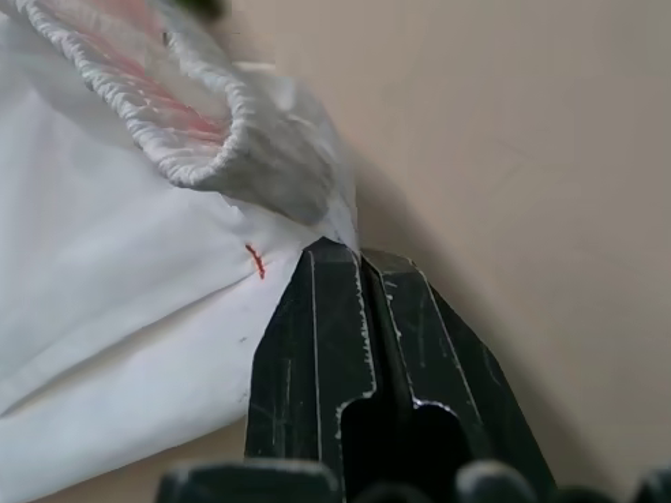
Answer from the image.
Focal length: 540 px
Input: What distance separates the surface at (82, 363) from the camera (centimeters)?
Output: 16.2 centimeters.
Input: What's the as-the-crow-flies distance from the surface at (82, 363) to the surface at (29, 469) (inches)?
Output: 1.3 inches.
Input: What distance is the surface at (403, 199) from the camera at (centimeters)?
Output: 18.3 centimeters.
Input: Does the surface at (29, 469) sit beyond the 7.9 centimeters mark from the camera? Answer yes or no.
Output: Yes.
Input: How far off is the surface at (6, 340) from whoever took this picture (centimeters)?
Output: 17.3 centimeters.
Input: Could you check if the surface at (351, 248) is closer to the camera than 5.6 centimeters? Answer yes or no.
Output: No.
